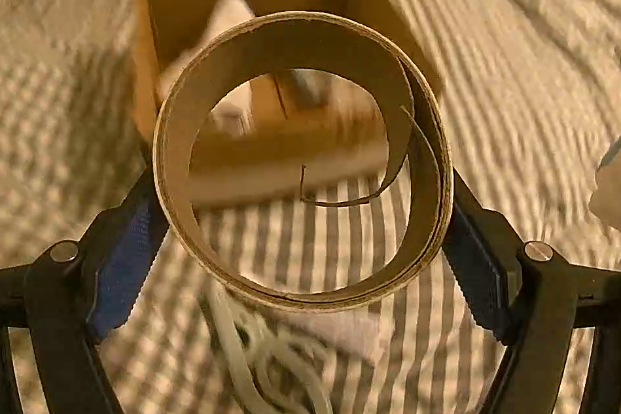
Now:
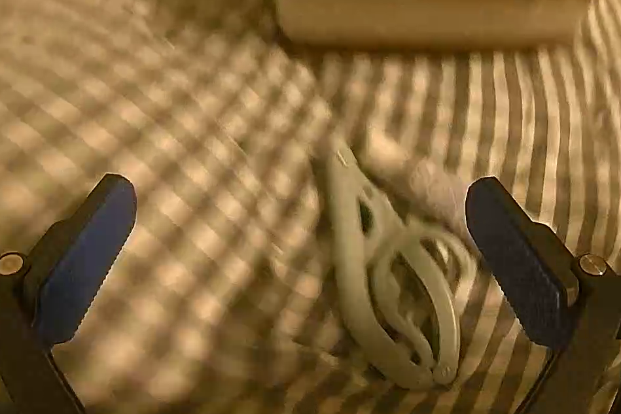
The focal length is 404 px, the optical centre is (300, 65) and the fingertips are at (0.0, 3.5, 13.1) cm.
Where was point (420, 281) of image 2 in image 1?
[292, 373]
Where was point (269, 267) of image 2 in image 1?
[185, 378]
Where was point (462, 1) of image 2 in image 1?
[292, 168]
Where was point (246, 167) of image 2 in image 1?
[154, 314]
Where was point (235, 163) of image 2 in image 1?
[146, 314]
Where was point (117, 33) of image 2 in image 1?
[39, 226]
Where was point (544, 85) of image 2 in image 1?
[381, 206]
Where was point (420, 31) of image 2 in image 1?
[268, 188]
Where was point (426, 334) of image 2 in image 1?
[305, 406]
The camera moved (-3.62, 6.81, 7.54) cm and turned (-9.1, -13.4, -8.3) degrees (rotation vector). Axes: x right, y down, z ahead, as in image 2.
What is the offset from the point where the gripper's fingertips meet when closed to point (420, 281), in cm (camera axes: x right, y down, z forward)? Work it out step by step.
Match in image 1: (292, 373)
Lens distortion: too large to triangulate
Depth by eye ≈ 16.8 cm
Right of the camera ≈ 5.8 cm
Down from the camera ≈ 10.4 cm
Offset = (right, down, depth) − fingertips = (5.8, 10.4, 16.8) − (0.0, 3.5, 13.1) = (5.8, 6.9, 3.7) cm
Would closing now pinch that exact spot? no
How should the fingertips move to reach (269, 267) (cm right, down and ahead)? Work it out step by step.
Match in image 1: (185, 378)
Lens distortion: too large to triangulate
Depth by eye ≈ 16.0 cm
Right of the camera ≈ -1.3 cm
Down from the camera ≈ 8.8 cm
Offset = (right, down, depth) − fingertips = (-1.3, 8.8, 16.0) − (0.0, 3.5, 13.1) = (-1.3, 5.3, 2.9) cm
Would closing now pinch that exact spot? no
